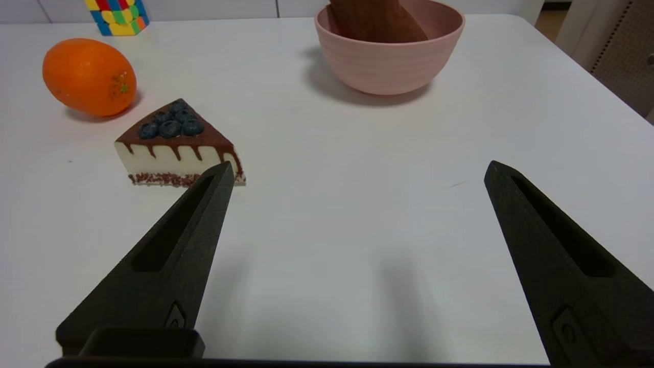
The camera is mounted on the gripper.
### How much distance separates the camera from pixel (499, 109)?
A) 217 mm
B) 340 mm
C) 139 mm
B

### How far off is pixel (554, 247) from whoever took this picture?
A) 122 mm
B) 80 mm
B

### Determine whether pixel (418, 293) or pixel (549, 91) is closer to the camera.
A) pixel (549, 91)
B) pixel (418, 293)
B

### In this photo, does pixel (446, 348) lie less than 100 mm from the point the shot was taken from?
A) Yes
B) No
B

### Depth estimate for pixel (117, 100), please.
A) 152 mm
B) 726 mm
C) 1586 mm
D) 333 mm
D

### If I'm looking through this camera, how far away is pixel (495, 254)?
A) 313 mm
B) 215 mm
B

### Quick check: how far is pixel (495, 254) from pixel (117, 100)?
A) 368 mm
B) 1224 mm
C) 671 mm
A

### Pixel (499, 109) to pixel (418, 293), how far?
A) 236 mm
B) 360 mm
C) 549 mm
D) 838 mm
A

